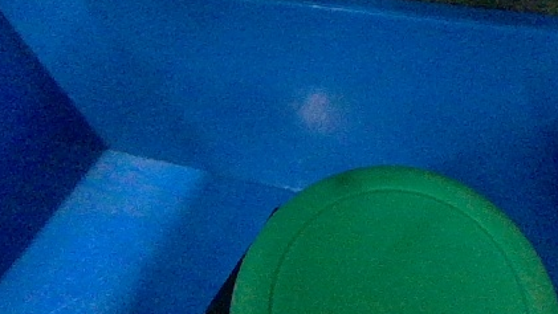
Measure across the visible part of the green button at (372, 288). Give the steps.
Actual size: about 4.0 cm
Edges: (235, 288), (553, 288)
Size in the image = 553 - 235 = 318 px
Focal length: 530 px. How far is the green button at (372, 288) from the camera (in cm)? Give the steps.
Distance from the camera = focal length * actual size / size in the image = 530 * 4.0 / 318 = 6.7 cm
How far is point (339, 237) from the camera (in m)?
0.070
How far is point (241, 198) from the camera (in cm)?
40.0
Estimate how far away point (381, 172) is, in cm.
7.7
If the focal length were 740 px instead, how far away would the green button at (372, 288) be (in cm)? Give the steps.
Distance from the camera = focal length * actual size / size in the image = 740 * 4.0 / 318 = 9.3 cm
